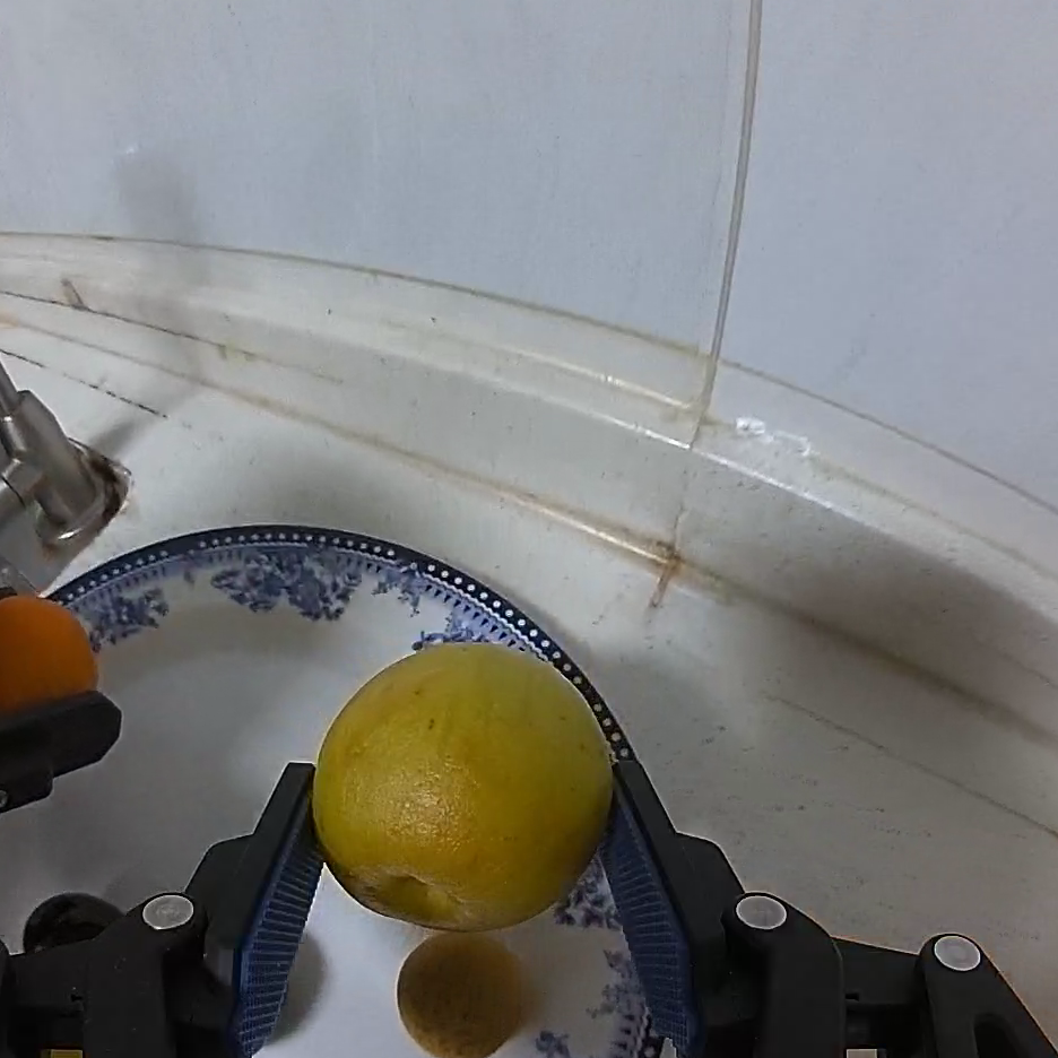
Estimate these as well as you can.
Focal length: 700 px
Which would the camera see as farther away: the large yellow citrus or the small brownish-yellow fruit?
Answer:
the small brownish-yellow fruit
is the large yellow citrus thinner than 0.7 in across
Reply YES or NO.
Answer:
NO
